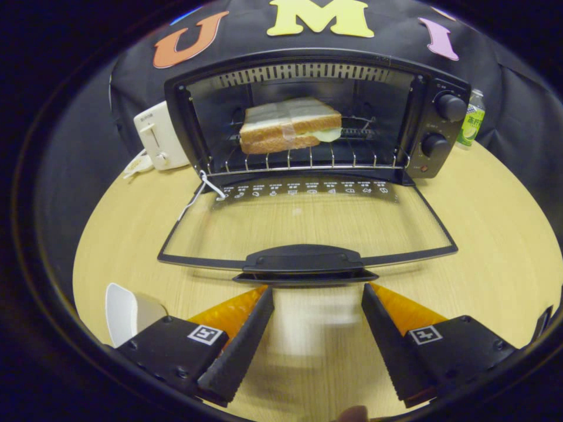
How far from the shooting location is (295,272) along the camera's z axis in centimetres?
12.2

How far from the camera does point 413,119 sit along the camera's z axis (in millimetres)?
137

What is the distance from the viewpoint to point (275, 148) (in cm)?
16.7

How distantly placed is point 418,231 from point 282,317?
0.529ft

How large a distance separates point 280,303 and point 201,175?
17.0 cm

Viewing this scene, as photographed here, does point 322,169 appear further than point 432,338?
Yes

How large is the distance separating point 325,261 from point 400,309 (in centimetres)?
6.2

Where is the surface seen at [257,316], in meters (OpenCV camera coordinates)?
(-0.018, 0.074, 0.103)

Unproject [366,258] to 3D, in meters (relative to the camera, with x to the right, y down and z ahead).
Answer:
(0.058, 0.038, 0.120)

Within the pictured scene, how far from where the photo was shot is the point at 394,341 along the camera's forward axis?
57 millimetres

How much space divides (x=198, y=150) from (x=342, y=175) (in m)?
0.161

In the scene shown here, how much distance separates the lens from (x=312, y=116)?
0.155 meters

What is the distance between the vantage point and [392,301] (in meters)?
0.095

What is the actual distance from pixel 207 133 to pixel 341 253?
0.638 ft

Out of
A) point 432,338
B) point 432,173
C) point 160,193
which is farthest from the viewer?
point 160,193

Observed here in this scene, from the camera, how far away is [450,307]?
0.094m

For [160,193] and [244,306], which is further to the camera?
[160,193]

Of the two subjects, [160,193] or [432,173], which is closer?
[432,173]

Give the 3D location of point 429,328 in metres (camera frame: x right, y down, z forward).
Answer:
(0.064, 0.063, 0.051)

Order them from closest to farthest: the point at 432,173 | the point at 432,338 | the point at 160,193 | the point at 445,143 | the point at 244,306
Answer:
1. the point at 432,338
2. the point at 244,306
3. the point at 445,143
4. the point at 432,173
5. the point at 160,193

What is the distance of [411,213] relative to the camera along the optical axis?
0.582ft

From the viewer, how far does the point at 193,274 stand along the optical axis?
162 mm

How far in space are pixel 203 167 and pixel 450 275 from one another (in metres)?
0.288
